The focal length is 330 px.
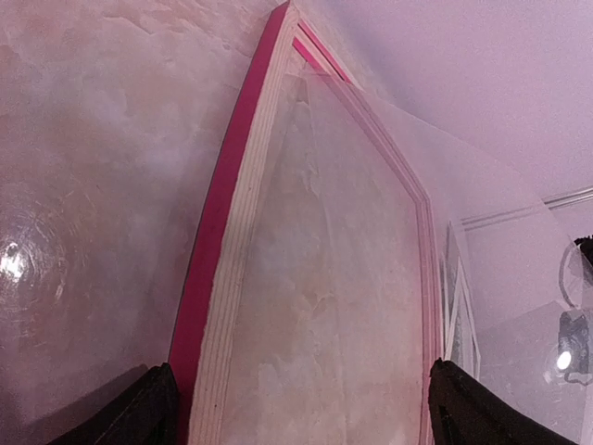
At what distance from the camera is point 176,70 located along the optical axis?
0.142 meters

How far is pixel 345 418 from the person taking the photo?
0.188 meters

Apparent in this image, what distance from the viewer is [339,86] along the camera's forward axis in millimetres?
297

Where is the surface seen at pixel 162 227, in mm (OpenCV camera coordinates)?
(-52, 2, 121)

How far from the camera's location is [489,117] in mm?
531

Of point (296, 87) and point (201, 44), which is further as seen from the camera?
point (296, 87)

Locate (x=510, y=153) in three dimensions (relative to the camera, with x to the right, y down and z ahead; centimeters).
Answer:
(47.7, -15.6, 61.7)

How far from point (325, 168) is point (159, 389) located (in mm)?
190

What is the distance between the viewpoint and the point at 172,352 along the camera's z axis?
0.109 metres

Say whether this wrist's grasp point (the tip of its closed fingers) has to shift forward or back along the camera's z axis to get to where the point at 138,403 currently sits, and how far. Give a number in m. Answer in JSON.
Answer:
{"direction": "back", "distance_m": 0.024}

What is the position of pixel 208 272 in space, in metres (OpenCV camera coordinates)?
(-0.034, 0.019, 0.122)

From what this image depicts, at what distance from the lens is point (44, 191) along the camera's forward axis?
0.275ft

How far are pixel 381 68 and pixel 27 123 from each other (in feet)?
1.610

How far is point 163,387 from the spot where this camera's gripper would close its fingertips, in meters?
0.043

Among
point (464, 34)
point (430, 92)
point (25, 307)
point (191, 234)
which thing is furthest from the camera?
point (430, 92)

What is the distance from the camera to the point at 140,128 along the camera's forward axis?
120 mm

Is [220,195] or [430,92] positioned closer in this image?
[220,195]

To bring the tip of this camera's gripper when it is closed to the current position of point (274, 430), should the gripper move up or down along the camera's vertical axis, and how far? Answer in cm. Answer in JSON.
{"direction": "down", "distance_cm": 5.1}

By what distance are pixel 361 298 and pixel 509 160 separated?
631 mm

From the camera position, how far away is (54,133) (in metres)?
0.089

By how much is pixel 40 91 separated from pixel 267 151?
0.126 m

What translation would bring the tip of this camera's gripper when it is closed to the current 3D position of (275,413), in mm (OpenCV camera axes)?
(-12, 43, 48)

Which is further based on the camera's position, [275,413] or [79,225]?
[275,413]

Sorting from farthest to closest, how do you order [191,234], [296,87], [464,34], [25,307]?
[464,34], [296,87], [191,234], [25,307]

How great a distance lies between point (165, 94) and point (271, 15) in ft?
0.503

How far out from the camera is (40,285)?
77mm
